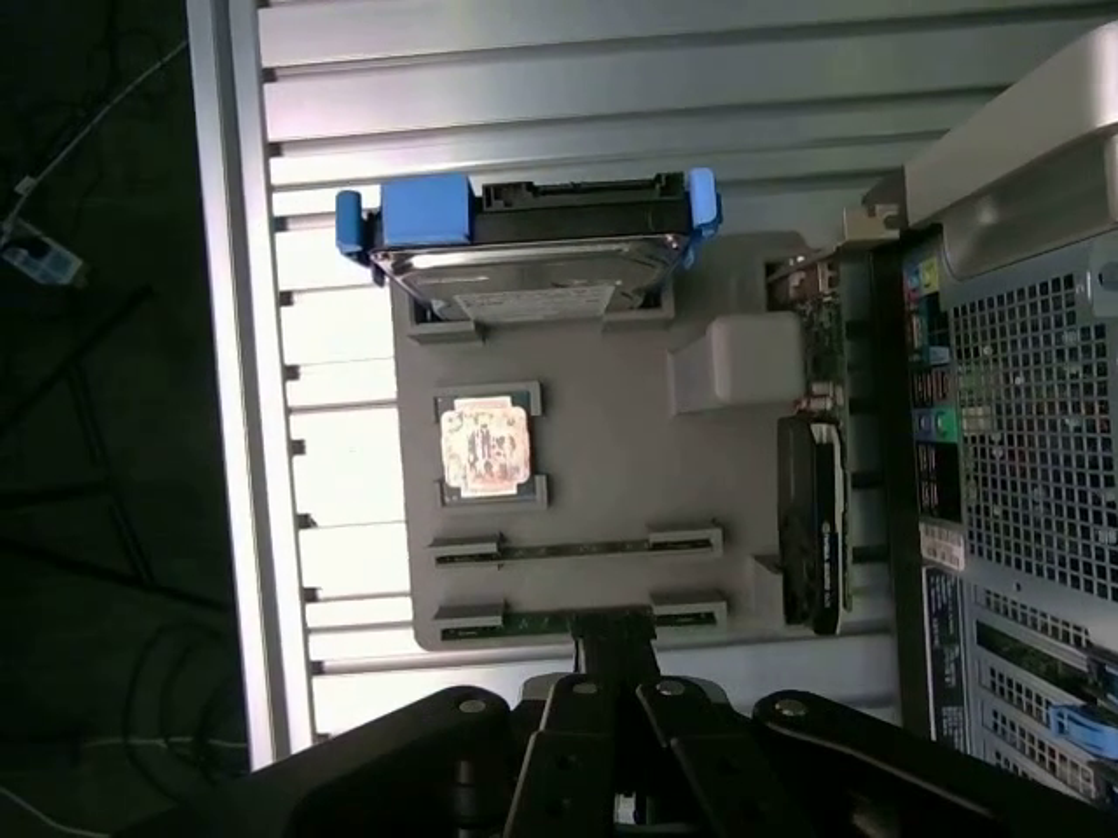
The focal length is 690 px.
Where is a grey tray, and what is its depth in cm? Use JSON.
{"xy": [594, 402], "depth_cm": 35.0}
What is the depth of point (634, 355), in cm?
35.0
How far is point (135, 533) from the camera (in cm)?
116.2
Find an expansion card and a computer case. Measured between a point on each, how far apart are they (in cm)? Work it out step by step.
Expansion card: pixel (814, 524), depth ≈ 28.4 cm
Computer case: pixel (1031, 439), depth ≈ 26.0 cm
Difference in the image plane ≈ 8.3 cm
Depth difference = 28.4 − 26.0 = 2.4 cm
Distance = √(difference in the image plane² + depth difference²) = √(8.3² + 2.4²) = 8.6 cm
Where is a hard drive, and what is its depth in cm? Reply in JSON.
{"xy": [523, 261], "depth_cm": 21.3}
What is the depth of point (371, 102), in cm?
36.2
